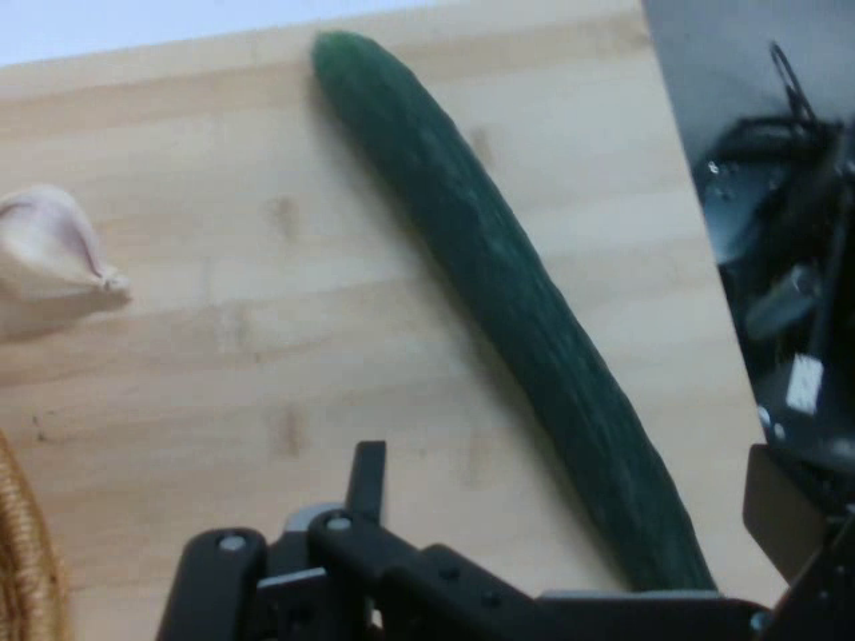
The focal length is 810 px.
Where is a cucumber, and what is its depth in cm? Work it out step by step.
Location: (390, 114)
Edges: (485, 331), (556, 287)
Span in pixels = √((556 − 485)² + (331 − 287)²) = 84 px
True span ≈ 3.4 cm
Distance = focal length × true span / span in pixels = 810 × 3.4 / 84 = 32.8 cm
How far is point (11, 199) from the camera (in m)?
0.328
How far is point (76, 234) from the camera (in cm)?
33.8
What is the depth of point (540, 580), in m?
0.322
